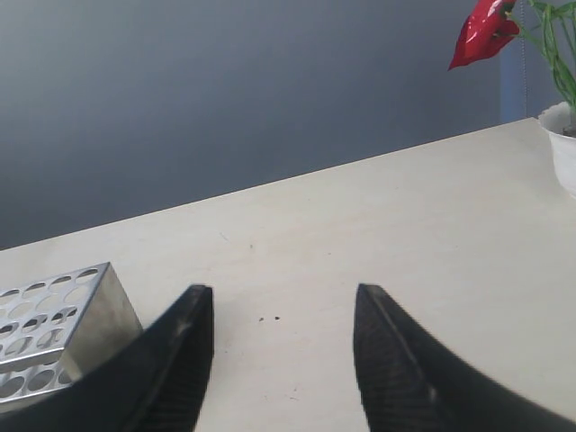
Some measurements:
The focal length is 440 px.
(1) So how much further back is the white pot near 562,145 than the spot at 388,371, then? Answer in metres. Roughly is fine. Tell me briefly.
Solution: by 0.38 m
(2) the rack near 54,315 further than 0.27 m from cam
Solution: Yep.
(3) What is the distance between the camera and the spot at 476,318? Answer in metres. Roughly is fine. Tell me briefly.
Solution: Approximately 0.37 m.
(4) Which is the far one, the spot at 42,134 or the spot at 447,413? Answer in a sentence.
Solution: The more distant is the spot at 42,134.
(5) Work out how far the spot at 173,385 is from the camera's viewpoint. Answer in metres. Roughly is fine. Answer in a sentence.
Solution: I'd say 0.08 m.
(6) depth from camera for the spot at 65,119
Answer in metres. Roughly is fine. Answer in a sentence.
Solution: The camera is 0.90 m from the spot at 65,119.
